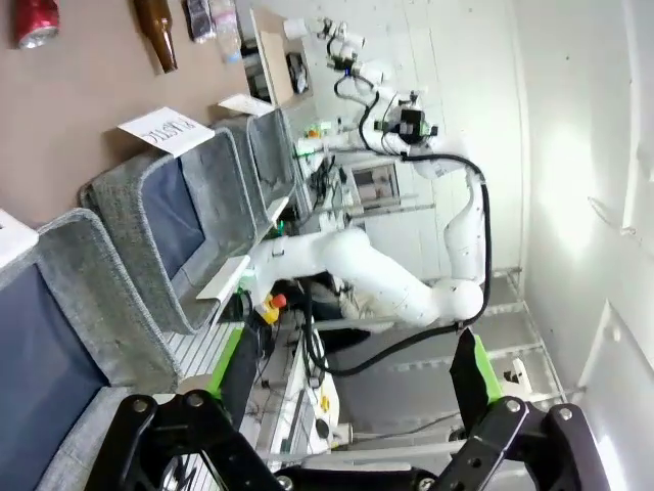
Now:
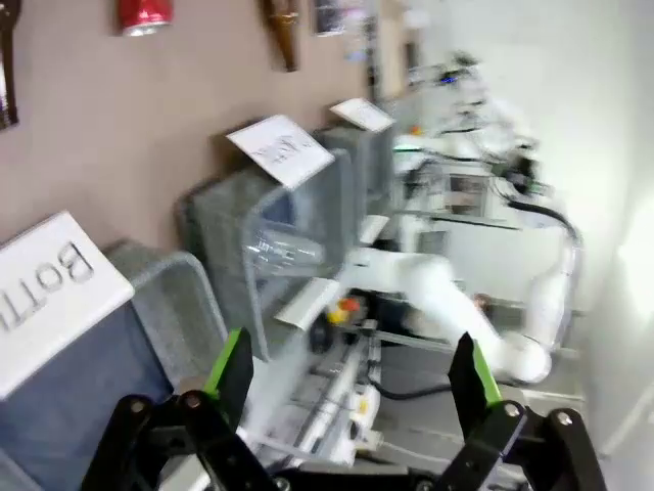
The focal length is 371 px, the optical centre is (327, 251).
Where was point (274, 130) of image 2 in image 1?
[160, 118]
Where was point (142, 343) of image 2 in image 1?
[65, 328]
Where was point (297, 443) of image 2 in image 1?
[267, 446]
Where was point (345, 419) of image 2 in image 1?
[311, 416]
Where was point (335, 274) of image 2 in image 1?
[248, 251]
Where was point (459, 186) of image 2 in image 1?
[366, 181]
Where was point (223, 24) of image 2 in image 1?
[102, 34]
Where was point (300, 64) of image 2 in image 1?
[176, 63]
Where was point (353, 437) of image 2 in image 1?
[324, 434]
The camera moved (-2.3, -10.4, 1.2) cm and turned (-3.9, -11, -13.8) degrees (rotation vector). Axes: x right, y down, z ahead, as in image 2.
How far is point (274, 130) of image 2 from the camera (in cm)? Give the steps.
Match in image 1: (160, 118)
Lens distortion: too large to triangulate
Depth ≈ 48.3 cm
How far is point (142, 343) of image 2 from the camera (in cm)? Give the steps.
Match in image 1: (65, 328)
Lens distortion: too large to triangulate
Depth ≈ 36.9 cm
